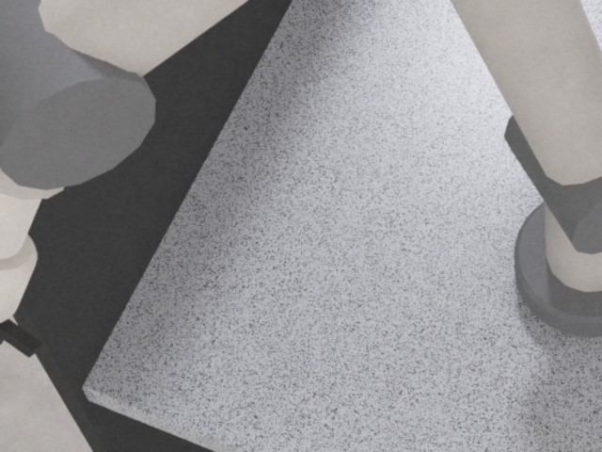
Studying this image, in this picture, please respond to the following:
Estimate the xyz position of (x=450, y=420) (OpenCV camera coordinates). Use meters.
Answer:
(0.124, 0.161, 1.566)

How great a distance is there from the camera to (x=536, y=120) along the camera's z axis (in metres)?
1.304

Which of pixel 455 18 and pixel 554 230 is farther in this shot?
pixel 455 18

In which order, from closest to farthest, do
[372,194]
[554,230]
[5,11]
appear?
[5,11] → [554,230] → [372,194]

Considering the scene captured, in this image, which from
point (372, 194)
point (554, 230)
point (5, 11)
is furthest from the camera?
point (372, 194)

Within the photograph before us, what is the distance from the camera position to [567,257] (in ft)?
5.009

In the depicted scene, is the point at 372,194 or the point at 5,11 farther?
the point at 372,194

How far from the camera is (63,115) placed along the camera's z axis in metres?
1.078

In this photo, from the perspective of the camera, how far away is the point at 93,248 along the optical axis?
5.076 ft

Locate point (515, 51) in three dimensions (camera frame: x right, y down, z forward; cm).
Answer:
(13.7, -11.1, 120.4)

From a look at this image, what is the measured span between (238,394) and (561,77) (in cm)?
48.2

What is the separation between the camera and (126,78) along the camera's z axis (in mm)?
1079

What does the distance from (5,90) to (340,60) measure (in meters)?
0.710

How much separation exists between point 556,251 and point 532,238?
0.201 feet

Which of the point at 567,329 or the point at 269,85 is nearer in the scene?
the point at 567,329

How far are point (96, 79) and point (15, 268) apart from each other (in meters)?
0.169

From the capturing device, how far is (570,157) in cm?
135.6

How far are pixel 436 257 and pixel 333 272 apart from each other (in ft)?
0.298

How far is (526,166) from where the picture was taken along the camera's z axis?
1451mm

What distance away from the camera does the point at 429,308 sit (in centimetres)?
161.7

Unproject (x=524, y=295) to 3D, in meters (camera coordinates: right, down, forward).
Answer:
(0.188, 0.058, 1.591)

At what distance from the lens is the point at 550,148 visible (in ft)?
4.420

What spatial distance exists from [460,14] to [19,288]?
327 mm
